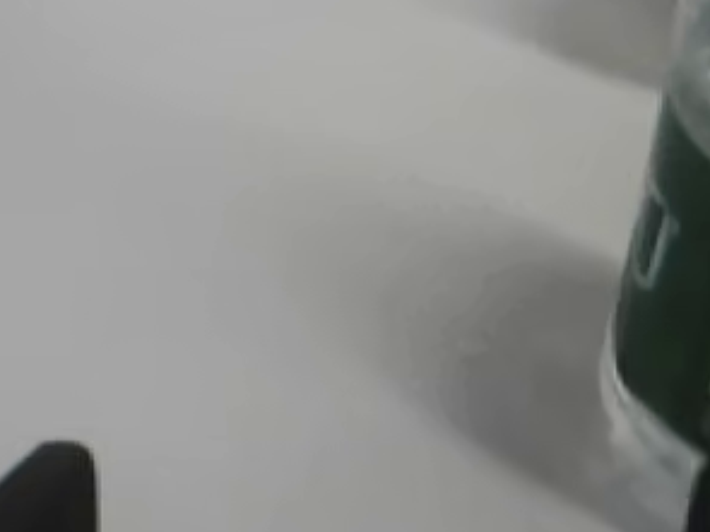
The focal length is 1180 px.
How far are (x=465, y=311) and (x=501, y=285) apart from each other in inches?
0.46

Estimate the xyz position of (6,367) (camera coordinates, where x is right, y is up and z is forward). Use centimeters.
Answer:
(-6.8, -1.9, 23.5)

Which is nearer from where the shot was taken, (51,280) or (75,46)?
(51,280)

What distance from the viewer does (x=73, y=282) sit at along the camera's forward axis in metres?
0.253

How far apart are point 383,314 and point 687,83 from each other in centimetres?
10.3

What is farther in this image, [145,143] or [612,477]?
[145,143]

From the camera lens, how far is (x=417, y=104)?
0.303 metres

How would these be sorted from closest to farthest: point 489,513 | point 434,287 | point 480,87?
point 489,513 < point 434,287 < point 480,87

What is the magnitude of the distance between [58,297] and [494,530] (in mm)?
104

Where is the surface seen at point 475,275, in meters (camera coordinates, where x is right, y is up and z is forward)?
(0.026, -0.002, 0.254)

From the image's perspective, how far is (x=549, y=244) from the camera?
26.2 centimetres

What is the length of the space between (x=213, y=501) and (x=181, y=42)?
156 millimetres

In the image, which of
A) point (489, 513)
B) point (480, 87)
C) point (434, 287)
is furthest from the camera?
point (480, 87)

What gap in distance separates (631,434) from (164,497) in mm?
81

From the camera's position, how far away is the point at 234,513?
0.685ft

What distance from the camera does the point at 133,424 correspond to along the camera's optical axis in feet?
0.735

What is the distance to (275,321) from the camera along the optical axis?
244mm

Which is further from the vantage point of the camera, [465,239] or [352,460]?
[465,239]

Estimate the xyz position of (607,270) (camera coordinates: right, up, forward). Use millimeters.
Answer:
(55, -1, 256)

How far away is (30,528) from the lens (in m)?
0.098

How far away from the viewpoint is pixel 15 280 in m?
0.254

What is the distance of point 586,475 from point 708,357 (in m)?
0.052

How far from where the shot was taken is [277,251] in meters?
0.261
